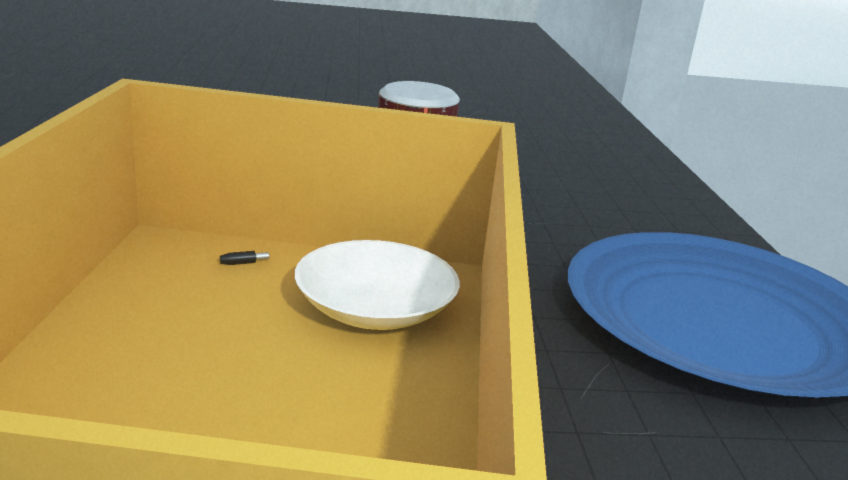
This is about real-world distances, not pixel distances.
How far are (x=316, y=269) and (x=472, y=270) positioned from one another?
0.13 m

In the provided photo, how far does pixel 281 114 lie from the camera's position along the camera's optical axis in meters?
0.60

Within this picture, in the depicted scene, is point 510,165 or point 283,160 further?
point 283,160

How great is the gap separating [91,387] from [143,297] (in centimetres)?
10.4

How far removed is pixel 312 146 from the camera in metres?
0.61

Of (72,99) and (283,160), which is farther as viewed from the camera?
(72,99)

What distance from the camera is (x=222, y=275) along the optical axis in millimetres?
589

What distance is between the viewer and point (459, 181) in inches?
24.24

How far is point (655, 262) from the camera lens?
66.3cm

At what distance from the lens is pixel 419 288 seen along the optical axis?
23.03 inches

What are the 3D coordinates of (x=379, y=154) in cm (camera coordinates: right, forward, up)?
(-3.4, 61.2, 6.5)

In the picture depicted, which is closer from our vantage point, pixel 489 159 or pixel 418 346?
pixel 418 346

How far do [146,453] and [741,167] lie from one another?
11.175 ft

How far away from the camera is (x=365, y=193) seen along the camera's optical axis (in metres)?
0.63

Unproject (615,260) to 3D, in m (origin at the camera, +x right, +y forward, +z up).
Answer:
(0.155, 0.649, -0.017)

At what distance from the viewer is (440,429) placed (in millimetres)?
452

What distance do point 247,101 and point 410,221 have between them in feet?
0.51
